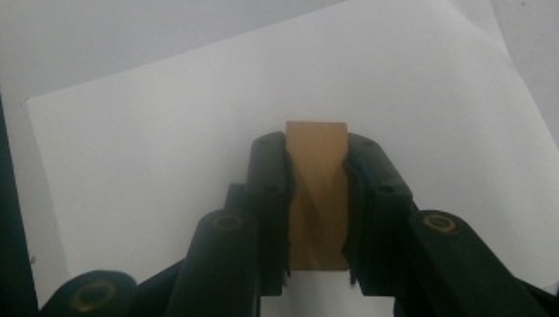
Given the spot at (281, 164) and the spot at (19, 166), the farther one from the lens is the spot at (19, 166).
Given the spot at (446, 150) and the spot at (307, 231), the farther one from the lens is the spot at (446, 150).
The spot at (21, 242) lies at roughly 0.11 m from the camera.
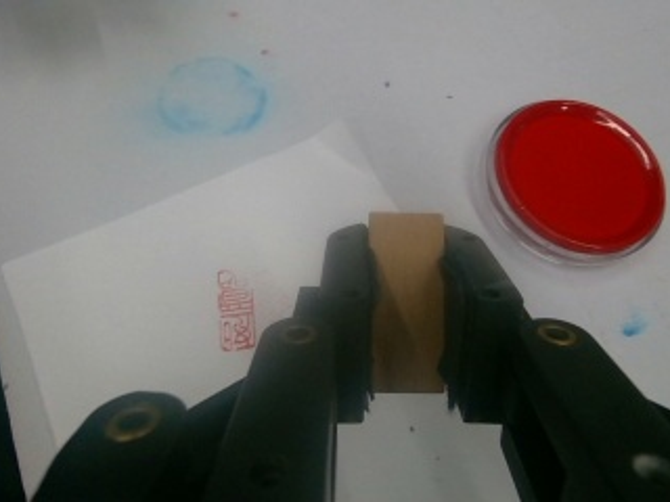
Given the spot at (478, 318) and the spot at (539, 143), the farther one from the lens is the spot at (539, 143).
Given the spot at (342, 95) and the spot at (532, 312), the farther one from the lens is the spot at (342, 95).
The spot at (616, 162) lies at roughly 0.20 m from the camera.
